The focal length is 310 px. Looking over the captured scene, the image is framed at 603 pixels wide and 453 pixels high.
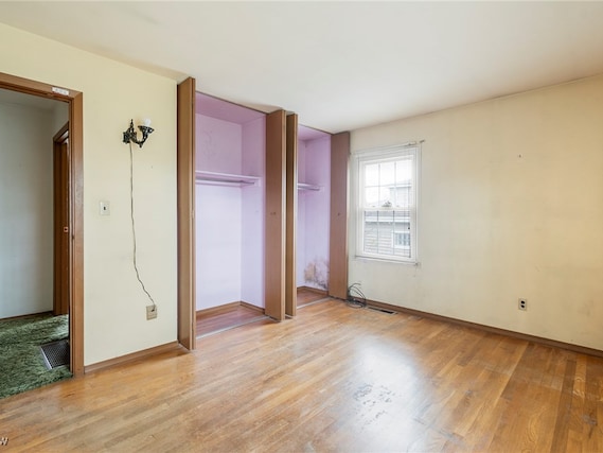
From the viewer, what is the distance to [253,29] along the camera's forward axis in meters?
2.04

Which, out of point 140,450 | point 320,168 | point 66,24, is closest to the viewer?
point 140,450

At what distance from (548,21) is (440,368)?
8.36 feet

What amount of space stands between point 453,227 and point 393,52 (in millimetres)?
2144

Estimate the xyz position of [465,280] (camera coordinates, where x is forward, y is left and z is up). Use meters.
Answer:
(3.60, -1.85, -0.61)

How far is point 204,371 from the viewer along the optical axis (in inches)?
95.2

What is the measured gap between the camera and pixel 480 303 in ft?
11.5

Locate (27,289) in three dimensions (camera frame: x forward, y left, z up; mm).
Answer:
(3607, 3322, -755)

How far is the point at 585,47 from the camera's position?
2361 mm

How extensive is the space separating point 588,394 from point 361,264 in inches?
103

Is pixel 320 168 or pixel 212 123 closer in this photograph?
pixel 212 123

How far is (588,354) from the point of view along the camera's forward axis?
2.90 metres

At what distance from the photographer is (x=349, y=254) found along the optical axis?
4649 mm

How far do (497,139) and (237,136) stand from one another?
3.09 m

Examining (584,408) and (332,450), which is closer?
(332,450)

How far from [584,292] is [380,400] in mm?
2266

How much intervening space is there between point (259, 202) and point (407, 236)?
1973 millimetres

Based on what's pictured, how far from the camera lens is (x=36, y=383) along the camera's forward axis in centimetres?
214

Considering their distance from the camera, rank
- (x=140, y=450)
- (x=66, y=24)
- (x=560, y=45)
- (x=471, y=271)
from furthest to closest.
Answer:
(x=471, y=271) → (x=560, y=45) → (x=66, y=24) → (x=140, y=450)

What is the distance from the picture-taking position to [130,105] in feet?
8.30

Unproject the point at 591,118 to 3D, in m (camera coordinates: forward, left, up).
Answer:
(2.88, -2.58, 0.96)

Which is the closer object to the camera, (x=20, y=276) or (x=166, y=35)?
(x=166, y=35)

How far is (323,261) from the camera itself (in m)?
5.05
